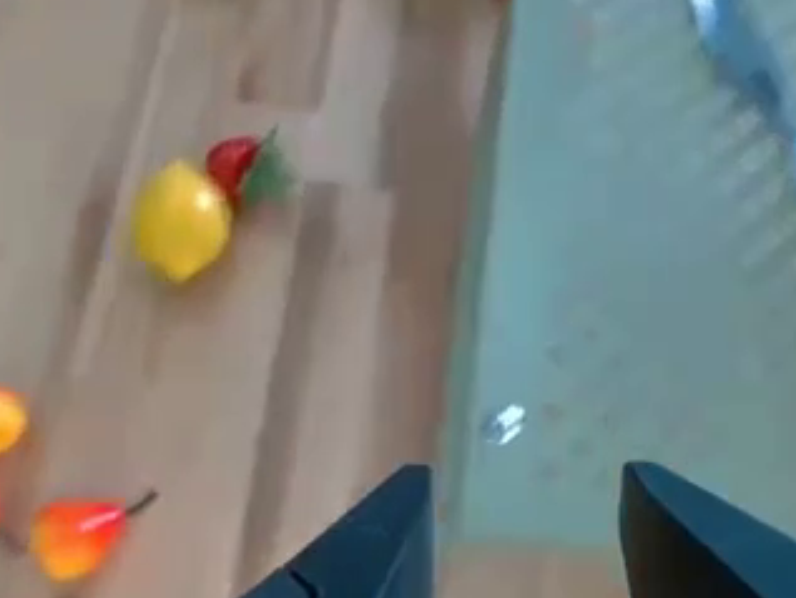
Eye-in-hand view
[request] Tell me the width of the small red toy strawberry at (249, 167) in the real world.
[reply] The estimated width of the small red toy strawberry at (249, 167) is 35 mm.
